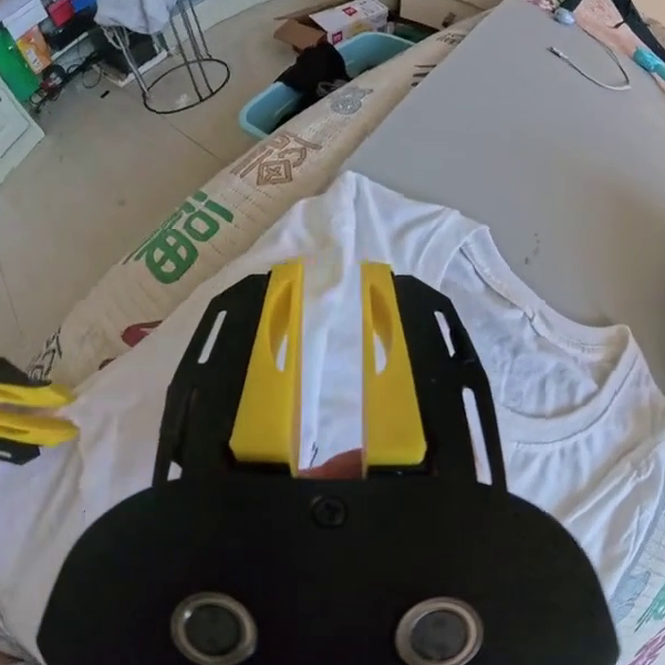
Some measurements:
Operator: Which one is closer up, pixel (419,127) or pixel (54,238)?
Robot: Pixel (419,127)
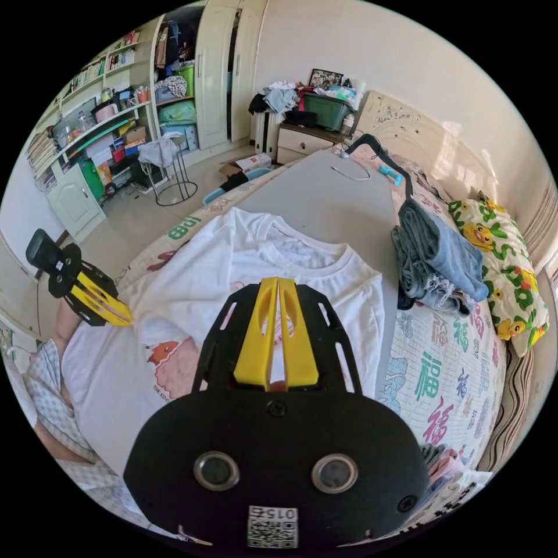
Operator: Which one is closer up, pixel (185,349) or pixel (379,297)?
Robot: Pixel (185,349)
